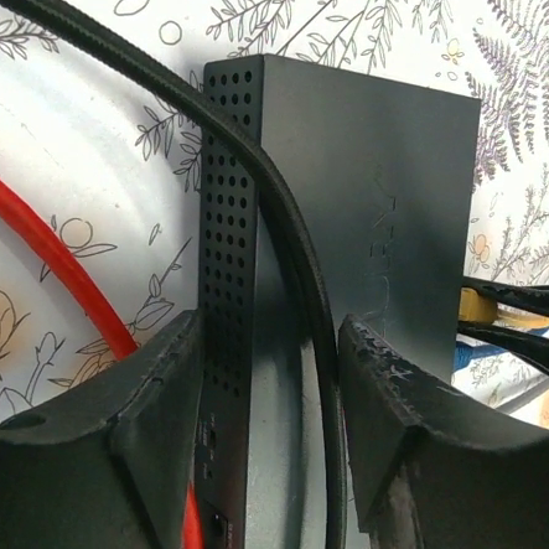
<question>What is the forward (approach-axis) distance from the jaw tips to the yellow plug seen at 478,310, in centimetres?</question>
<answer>about 4.3 cm</answer>
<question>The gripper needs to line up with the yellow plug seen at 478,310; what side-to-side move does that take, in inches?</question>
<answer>3.3 in to the right</answer>
